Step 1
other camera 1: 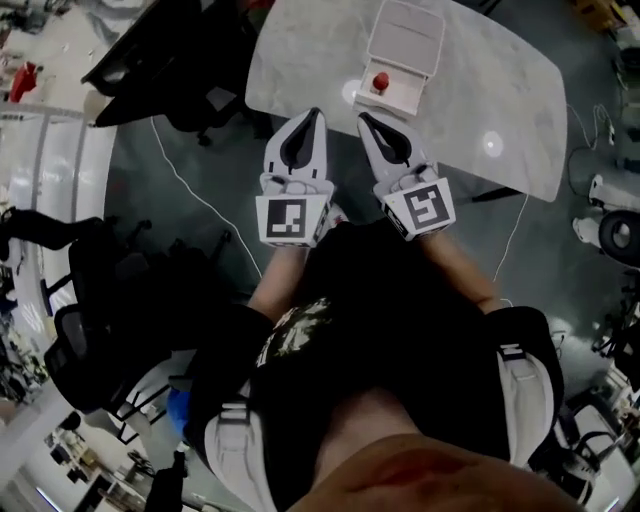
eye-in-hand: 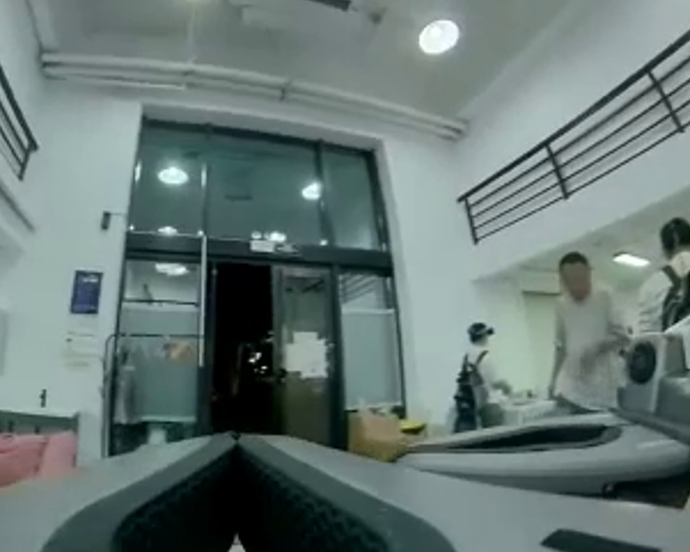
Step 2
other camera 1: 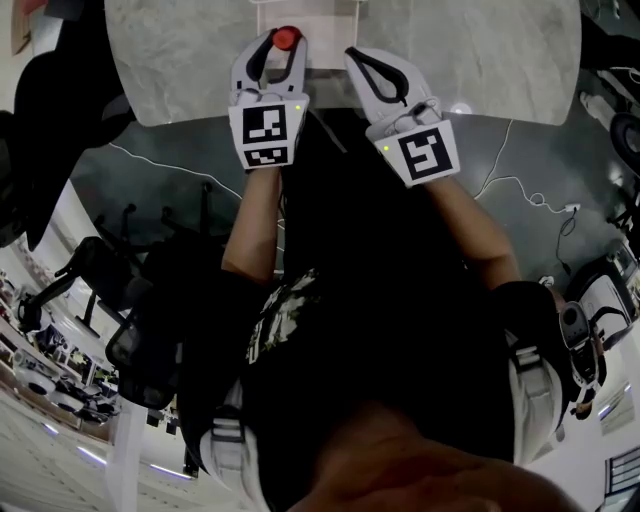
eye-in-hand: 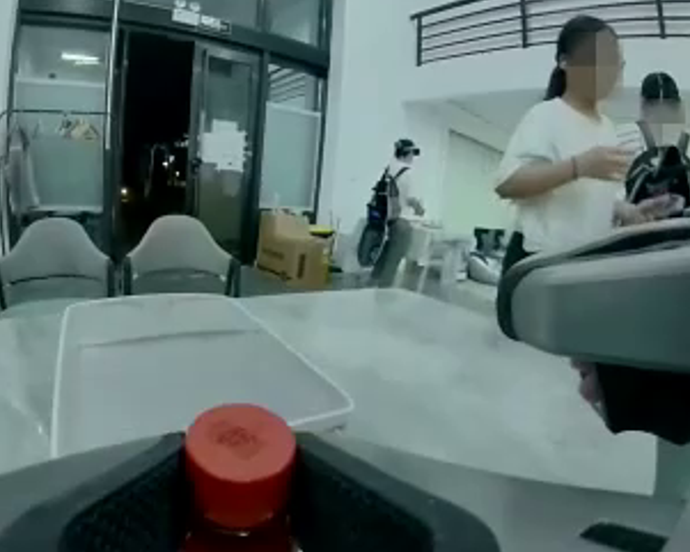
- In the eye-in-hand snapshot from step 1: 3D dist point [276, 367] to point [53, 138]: 406 centimeters.
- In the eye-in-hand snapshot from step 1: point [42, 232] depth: 279 centimeters.
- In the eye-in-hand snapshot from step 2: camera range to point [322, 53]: 424 centimeters.
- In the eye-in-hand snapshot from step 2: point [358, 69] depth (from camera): 439 centimeters.
